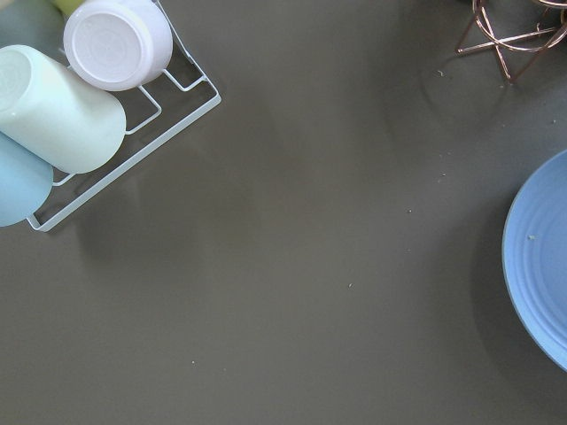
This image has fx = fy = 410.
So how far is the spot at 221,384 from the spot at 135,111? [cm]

28.7 cm

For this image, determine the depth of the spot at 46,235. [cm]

41.6 cm

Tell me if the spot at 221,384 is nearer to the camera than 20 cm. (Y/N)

N

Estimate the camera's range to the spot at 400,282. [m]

0.384 m

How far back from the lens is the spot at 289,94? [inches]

16.7 in

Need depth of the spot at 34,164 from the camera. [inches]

12.6 in

